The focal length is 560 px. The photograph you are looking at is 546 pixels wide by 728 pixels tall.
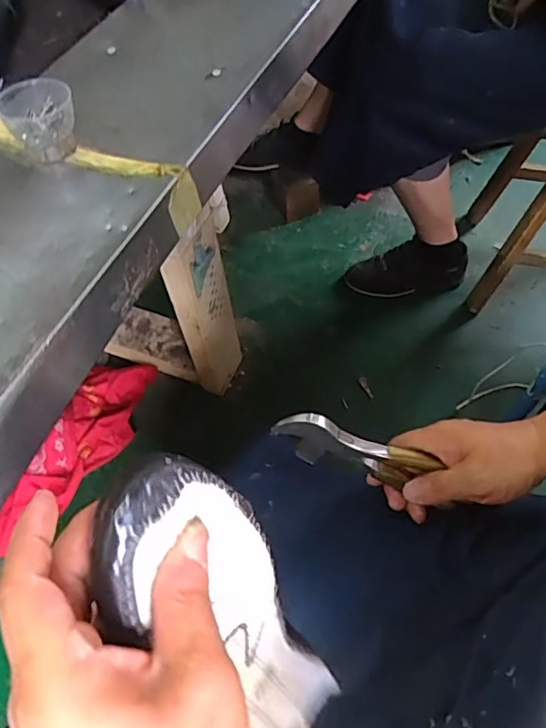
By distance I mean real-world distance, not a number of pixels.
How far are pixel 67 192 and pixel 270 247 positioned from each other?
2.982 feet

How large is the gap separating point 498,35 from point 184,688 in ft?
3.020

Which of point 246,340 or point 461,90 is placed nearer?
point 461,90

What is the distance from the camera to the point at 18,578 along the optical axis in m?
0.213

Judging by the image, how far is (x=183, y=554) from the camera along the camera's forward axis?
0.234m

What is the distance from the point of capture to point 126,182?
48.4cm

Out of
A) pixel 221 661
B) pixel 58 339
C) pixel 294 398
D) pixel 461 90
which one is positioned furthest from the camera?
pixel 294 398

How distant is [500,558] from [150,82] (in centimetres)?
55.6

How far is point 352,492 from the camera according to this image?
49.2cm

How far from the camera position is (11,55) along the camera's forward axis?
2.245 ft

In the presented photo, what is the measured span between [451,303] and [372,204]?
34.7 centimetres

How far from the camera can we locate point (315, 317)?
1.234m

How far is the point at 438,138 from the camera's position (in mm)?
911

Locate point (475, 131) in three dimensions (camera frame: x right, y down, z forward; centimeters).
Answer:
(33.3, -38.2, 89.2)

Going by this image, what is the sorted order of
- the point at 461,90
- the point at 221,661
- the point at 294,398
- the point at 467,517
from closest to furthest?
the point at 221,661, the point at 467,517, the point at 461,90, the point at 294,398

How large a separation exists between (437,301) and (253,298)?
415mm

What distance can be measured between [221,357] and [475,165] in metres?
0.906

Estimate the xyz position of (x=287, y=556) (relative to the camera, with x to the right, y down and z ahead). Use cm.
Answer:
(1.2, 16.1, 48.0)

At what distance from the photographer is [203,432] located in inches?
45.00

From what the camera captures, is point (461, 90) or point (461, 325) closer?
point (461, 90)

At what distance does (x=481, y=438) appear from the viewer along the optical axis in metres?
0.431

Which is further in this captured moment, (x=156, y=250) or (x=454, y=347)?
(x=454, y=347)

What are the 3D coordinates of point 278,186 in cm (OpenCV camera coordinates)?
(1.4, -43.2, 134.2)
